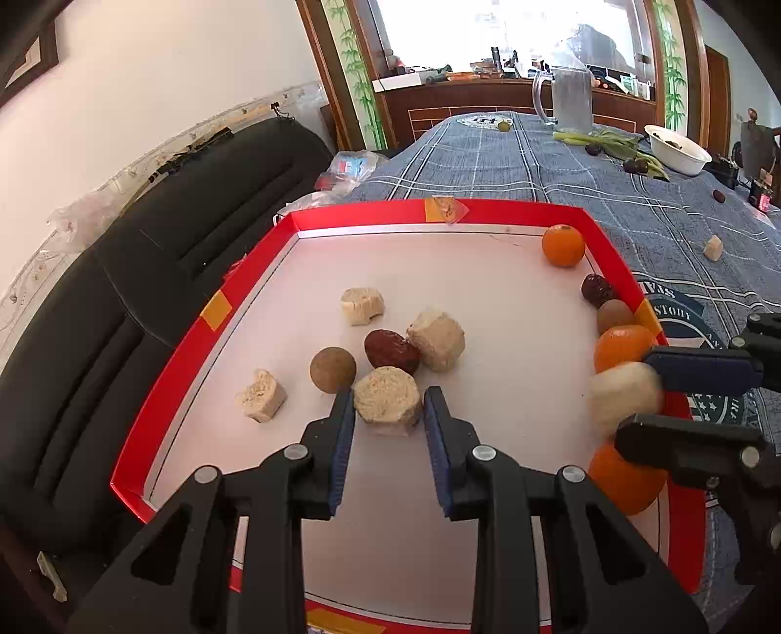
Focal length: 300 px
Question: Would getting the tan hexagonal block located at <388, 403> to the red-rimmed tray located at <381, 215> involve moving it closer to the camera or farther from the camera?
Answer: farther

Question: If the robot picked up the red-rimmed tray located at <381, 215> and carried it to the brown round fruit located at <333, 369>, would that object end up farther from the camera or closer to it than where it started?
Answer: closer

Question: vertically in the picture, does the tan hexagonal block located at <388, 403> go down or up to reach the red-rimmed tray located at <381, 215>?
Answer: up

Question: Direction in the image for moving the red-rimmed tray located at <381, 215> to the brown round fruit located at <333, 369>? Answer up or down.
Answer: down

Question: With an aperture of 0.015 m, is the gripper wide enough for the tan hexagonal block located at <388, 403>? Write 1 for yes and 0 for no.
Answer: 0

